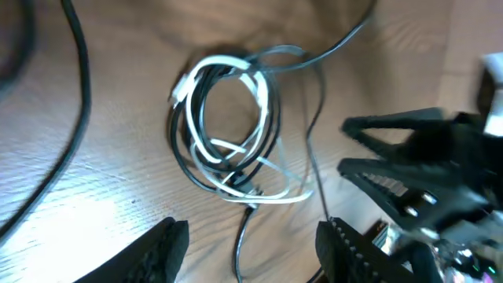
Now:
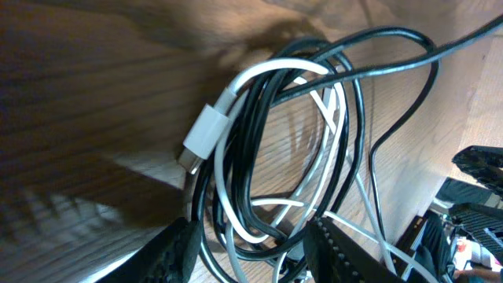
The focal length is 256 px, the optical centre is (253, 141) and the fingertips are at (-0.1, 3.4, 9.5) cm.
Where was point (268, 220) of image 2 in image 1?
[222, 158]
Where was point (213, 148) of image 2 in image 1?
[185, 96]
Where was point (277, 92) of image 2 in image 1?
[218, 74]
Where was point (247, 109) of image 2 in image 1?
[203, 80]
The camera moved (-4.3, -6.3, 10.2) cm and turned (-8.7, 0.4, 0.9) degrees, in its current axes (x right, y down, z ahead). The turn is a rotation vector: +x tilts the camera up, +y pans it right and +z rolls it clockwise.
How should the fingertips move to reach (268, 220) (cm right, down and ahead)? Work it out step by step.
In image 1: (222, 158)
Lens distortion: small
Corrected for the turn = (222, 158) rotated by (8.7, -0.4, -0.9) degrees = (220, 120)
Shift in y = 120 - 220 = -100 px
Pixels from centre = 120 - 141 = -21 px
Depth = (focal length * move down - pixels from centre * move ahead) / shift = (256 * (-6.3) - (-21) * 10.2) / (-100) = (-1612.8 - (-214.2)) / (-100) = -1398.6 / (-100) = 14.0 cm
Right of the camera = (x - centre x) * depth / focal length = (268 - 253) * 14.0 / 256 = 0.8 cm
Down from the camera = (y - centre y) * depth / focal length = (220 - 141) * 14.0 / 256 = 4.3 cm
From the fingertips = (right, down, depth) - fingertips = (0.8, 4.3, 14.0) - (-0.1, 3.4, 9.5) = (0.9, 0.9, 4.5) cm
Would the fingertips close on that exact spot? no
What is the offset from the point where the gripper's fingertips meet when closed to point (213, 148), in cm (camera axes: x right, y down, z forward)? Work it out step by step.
In image 1: (185, 96)
Lens distortion: small
Corrected for the turn = (185, 96) rotated by (8.7, -0.4, -0.9) degrees = (179, 56)
Shift in y = 56 - 148 = -92 px
Pixels from centre = 56 - 141 = -85 px
Depth = (focal length * move down - pixels from centre * move ahead) / shift = (256 * (-6.3) - (-85) * 10.2) / (-92) = (-1612.8 - (-867)) / (-92) = -745.8 / (-92) = 8.1 cm
Right of the camera = (x - centre x) * depth / focal length = (213 - 253) * 8.1 / 256 = -1.3 cm
Down from the camera = (y - centre y) * depth / focal length = (148 - 141) * 8.1 / 256 = 0.2 cm
From the fingertips = (right, down, depth) - fingertips = (-1.3, 0.2, 8.1) - (-0.1, 3.4, 9.5) = (-1.2, -3.2, -1.4) cm
Would the fingertips close on that exact spot? no
